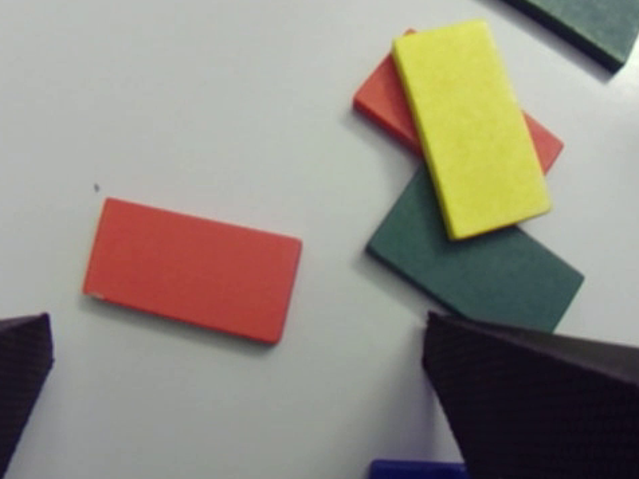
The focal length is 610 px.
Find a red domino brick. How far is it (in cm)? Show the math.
Location: (191, 269)
Edges: (94, 244), (291, 293)
Apparent size = √((291 - 94)² + (293 - 244)²) = 203 px
Actual size ≈ 4.2 cm
Depth = focal length · actual size / apparent size = 610 · 4.2 / 203 = 12.6 cm
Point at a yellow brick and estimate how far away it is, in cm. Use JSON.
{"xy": [478, 148], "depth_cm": 11.0}
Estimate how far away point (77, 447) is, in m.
0.119
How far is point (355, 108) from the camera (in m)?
0.125
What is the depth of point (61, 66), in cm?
14.1
